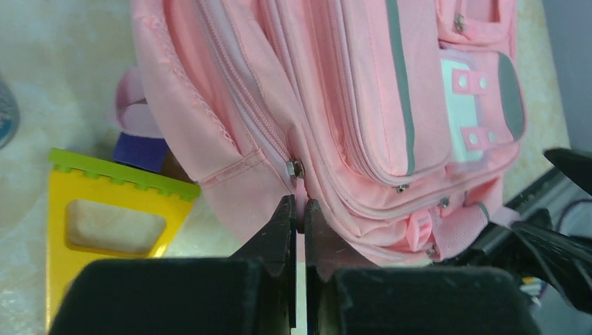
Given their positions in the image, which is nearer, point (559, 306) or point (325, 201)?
point (325, 201)

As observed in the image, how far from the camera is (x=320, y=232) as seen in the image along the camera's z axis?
9.8 centimetres

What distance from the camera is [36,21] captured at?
20.8 centimetres

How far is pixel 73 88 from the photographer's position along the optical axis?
217 mm

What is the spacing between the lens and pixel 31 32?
0.677 ft

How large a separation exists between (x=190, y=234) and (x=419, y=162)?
19.4 centimetres

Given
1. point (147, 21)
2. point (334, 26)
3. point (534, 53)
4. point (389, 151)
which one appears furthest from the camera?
point (534, 53)

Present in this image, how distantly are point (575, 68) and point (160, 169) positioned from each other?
749 millimetres

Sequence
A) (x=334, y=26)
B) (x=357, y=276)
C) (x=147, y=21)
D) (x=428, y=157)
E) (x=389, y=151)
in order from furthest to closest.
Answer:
(x=428, y=157)
(x=389, y=151)
(x=334, y=26)
(x=147, y=21)
(x=357, y=276)

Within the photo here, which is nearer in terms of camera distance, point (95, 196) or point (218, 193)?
point (218, 193)

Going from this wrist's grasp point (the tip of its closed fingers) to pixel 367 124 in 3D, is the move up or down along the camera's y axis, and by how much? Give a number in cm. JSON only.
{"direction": "up", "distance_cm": 4.6}

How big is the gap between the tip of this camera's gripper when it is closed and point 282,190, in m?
0.02

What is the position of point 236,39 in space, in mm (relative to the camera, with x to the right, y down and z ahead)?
(-31, -62, 146)

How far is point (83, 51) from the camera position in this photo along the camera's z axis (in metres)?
0.22

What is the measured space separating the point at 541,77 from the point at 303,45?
565mm

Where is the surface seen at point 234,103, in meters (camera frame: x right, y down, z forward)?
(-0.034, -0.032, 0.152)

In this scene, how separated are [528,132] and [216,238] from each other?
0.54m

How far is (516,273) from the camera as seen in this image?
0.46 metres

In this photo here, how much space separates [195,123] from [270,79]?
0.04 meters

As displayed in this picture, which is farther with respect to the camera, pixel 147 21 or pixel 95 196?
pixel 95 196

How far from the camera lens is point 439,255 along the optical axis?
0.886 feet

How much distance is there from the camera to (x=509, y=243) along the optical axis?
0.46 m

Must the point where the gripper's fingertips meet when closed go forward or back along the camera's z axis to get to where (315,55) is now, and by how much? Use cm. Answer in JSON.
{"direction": "forward", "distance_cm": 2.1}

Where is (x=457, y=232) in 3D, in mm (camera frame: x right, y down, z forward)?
(149, 62, 285)

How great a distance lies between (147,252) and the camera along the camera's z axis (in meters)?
0.24

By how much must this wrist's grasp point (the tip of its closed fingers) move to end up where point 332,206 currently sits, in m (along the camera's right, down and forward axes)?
(0.019, 0.003, 0.029)

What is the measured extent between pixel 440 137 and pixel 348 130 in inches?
4.43
